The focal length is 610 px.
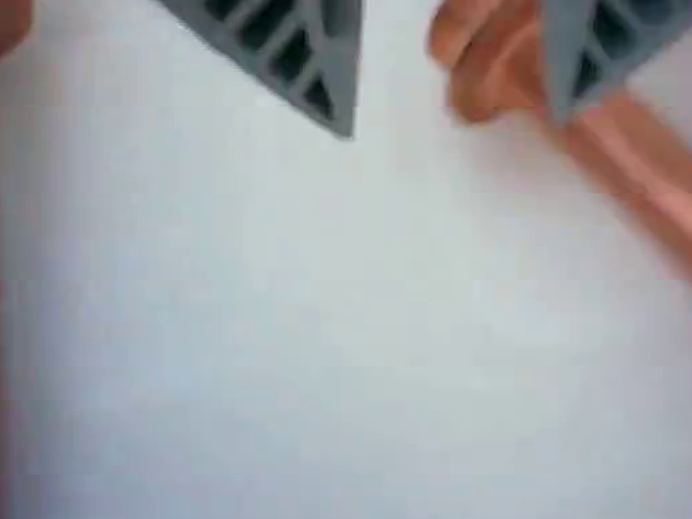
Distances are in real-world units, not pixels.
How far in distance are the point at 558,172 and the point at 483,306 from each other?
43 millimetres

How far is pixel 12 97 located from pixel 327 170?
0.243ft

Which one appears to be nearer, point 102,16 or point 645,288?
point 102,16

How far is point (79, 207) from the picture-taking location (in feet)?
0.492

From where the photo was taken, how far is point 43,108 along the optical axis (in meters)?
0.137

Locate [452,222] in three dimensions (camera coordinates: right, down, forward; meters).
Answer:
(0.028, -0.010, 0.164)

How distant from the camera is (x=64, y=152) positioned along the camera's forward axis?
14.3 cm

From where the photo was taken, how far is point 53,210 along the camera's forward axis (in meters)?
0.150

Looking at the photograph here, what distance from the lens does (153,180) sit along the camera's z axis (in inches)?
5.86

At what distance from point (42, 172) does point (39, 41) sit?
0.101ft

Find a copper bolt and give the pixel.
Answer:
(666, 196)

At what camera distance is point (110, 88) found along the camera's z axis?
0.136 m

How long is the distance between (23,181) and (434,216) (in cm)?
10.3

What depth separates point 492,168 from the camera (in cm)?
15.7

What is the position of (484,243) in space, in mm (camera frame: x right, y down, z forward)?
(38, -4, 169)

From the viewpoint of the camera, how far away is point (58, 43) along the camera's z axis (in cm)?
13.0
